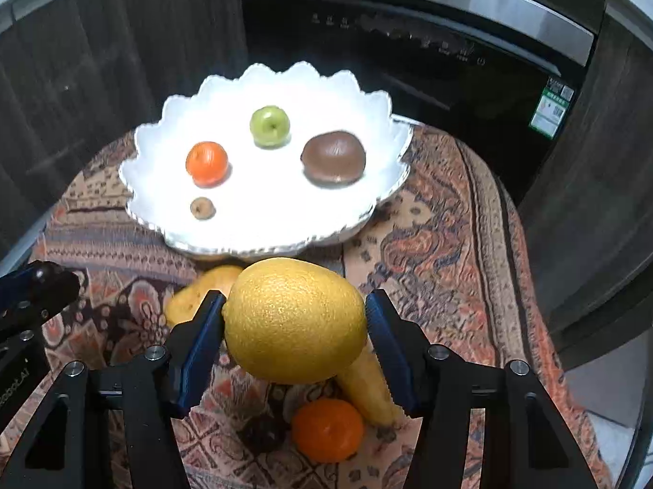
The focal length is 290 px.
Q: Would turning the camera left reduce the error in centring the small orange fruit near <206, 163>? Answer in JSON.
A: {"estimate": "yes"}
Q: If the camera may only move in a straight line, which of the big yellow lemon near <294, 320> or the green apple near <269, 126> is the longer trip to bump? Answer in JSON.
A: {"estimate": "the green apple"}
Q: If you extend the line from the dark oven near <411, 47> through the green apple near <269, 126> beyond the green apple near <269, 126>, does it keep heading right or left horizontally? Answer in JSON.
A: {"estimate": "left"}
Q: If the robot clears objects from right to left in the image, which does it pick first, the green apple near <269, 126> or the dark oven near <411, 47>? Answer in JSON.
A: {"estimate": "the dark oven"}
